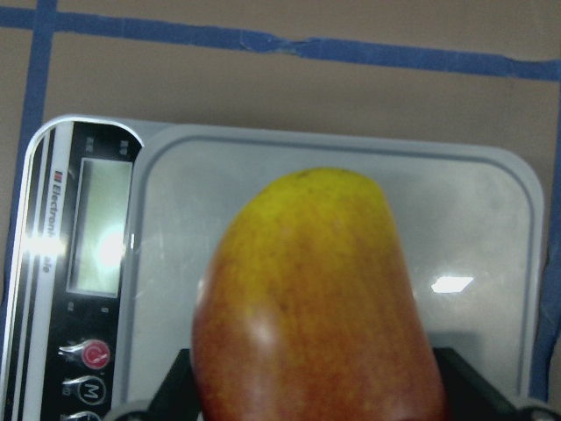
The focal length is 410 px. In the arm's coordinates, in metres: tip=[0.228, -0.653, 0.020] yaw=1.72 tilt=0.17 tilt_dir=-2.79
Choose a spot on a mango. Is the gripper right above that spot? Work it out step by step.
Mango: at (308, 333)
Where the gripper would land: (312, 343)
Gap right in the image ~ -0.003 m
Gap up in the image ~ 0.025 m
Image right, in the arm's axes = (cos(yaw), sin(yaw)) = (cos(1.72), sin(1.72)) = (-0.149, 0.989)
Image up, in the arm's axes = (-sin(yaw), cos(yaw)) = (-0.989, -0.149)
Move = gap right * image right + gap up * image up = -0.003 * (-0.149, 0.989) + 0.025 * (-0.989, -0.149) = (-0.024, -0.007) m
New position = tip + move = (0.228, -0.653) + (-0.024, -0.007) = (0.204, -0.660) m
Distance to move = sqrt((-0.024)**2 + (-0.007)**2) = 0.025 m
Lined up (within 0.02 m)? 0.025 >= 0.02, so no
